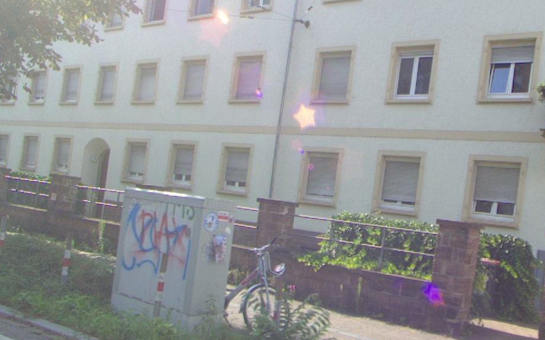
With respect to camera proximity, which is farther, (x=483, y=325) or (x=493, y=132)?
(x=493, y=132)

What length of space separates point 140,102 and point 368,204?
1157cm

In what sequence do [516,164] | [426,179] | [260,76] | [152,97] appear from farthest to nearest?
[152,97] → [260,76] → [426,179] → [516,164]

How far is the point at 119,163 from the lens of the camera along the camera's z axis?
2440 centimetres

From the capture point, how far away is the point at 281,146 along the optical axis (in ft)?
61.9

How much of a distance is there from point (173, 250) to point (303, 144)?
11999 millimetres

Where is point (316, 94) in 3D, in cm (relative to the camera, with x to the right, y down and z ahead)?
(143, -223, 1839)

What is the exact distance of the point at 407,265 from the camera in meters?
9.45

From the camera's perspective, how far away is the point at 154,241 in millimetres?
6804

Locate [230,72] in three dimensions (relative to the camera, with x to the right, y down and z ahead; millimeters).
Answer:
(-1374, -3227, 20899)

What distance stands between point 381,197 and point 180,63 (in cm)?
1006

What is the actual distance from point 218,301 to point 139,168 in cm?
1792

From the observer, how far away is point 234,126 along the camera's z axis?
20391 mm

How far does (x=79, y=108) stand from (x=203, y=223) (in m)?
22.0

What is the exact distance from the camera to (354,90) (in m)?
17.4

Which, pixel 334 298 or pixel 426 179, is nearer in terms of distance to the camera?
pixel 334 298

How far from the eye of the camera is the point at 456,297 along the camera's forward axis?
8.17m

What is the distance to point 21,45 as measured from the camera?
999cm

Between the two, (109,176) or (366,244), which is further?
(109,176)

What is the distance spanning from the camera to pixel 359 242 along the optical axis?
9.35m

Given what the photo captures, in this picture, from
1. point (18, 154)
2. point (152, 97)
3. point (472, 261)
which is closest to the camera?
point (472, 261)

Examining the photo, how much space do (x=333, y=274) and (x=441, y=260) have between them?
197 centimetres

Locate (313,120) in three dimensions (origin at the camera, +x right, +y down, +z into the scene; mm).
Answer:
(1318, -1444, 18135)
